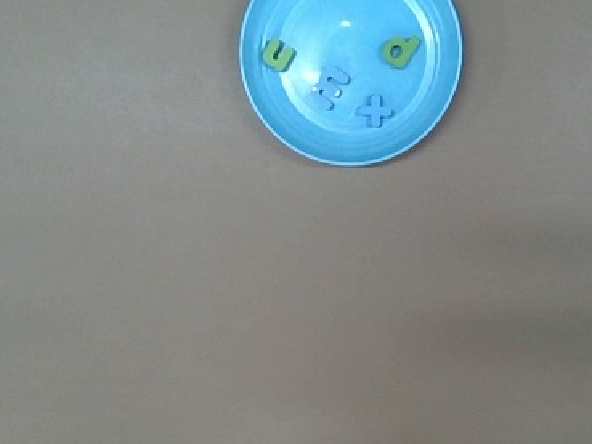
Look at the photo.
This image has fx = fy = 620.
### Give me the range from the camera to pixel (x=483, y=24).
The camera is 56.5 centimetres from pixel (x=483, y=24).

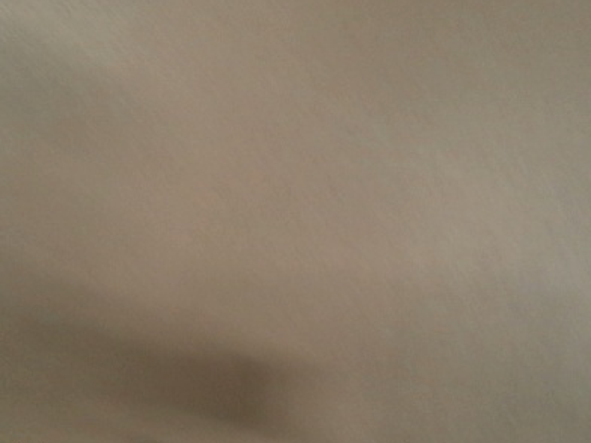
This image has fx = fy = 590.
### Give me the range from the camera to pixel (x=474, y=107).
The camera is 17.7 centimetres from pixel (x=474, y=107).

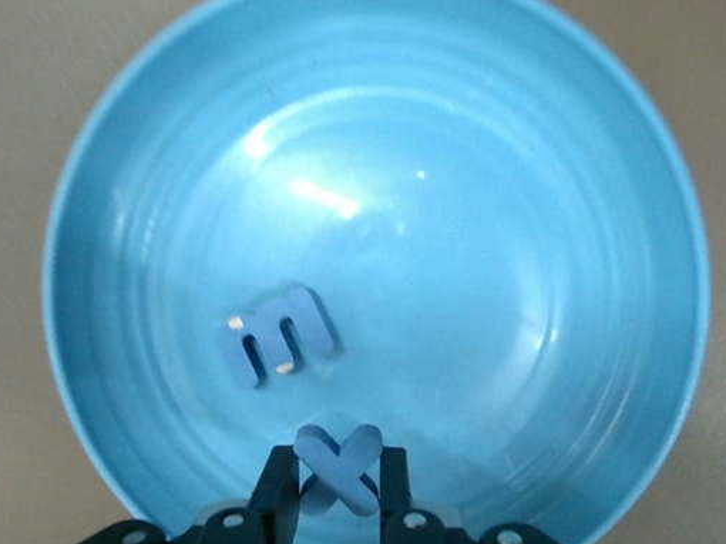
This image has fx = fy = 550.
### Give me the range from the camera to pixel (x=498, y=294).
The camera is 18.1 centimetres from pixel (x=498, y=294).

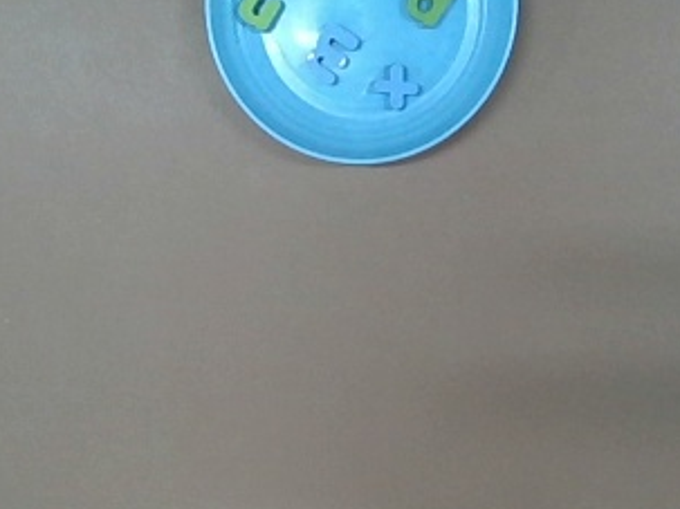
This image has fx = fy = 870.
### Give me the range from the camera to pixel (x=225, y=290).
The camera is 61.0 centimetres from pixel (x=225, y=290).

